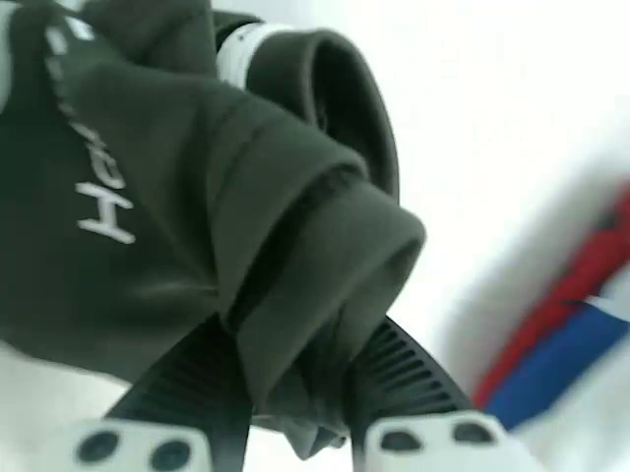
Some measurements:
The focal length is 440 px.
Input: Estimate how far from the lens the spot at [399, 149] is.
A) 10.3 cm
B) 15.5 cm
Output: B)
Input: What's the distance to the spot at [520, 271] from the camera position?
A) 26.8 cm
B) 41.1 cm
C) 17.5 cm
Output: C)
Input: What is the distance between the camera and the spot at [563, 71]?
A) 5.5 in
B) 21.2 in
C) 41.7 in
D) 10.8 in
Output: A)
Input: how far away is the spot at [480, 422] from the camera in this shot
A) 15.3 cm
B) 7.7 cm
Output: B)
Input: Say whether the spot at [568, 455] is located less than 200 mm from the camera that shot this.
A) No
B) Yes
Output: B)
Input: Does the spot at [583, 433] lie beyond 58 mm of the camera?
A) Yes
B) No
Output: A)
